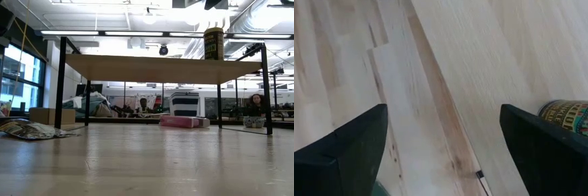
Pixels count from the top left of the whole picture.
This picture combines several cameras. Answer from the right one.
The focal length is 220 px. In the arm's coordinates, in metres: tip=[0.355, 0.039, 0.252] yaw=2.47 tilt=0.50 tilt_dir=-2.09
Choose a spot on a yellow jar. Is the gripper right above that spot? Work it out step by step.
Yellow jar: pixel (586, 121)
Going straight down, the gripper lands at: (443, 108)
Error right in the picture: about 0.095 m
Error up in the picture: about -0.007 m
Picture right, in the arm's axes = (cos(yaw), sin(yaw)) = (cos(2.47), sin(2.47)) = (-0.783, 0.622)
Picture up, in the arm's axes = (-sin(yaw), cos(yaw)) = (-0.622, -0.783)
Move = error right * picture right + error up * picture up = 0.095 * (-0.783, 0.622) + (-0.007) * (-0.622, -0.783) = (-0.070, 0.065) m
New position = tip + move = (0.355, 0.039) + (-0.070, 0.065) = (0.285, 0.104) m
Distance to move = sqrt((-0.070)^2 + 0.065^2) = 0.096 m
Lined up (within 0.02 m)? 0.096 >= 0.02, so no
